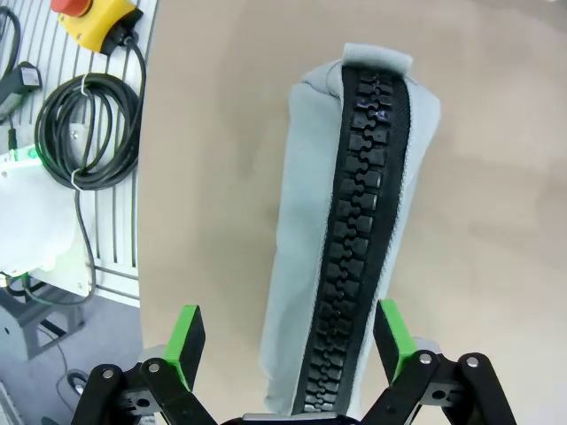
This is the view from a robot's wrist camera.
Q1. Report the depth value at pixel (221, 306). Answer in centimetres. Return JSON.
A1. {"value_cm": 23.0}

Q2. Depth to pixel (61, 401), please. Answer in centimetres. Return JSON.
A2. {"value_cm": 157.2}

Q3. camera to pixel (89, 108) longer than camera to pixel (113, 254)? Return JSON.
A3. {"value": false}

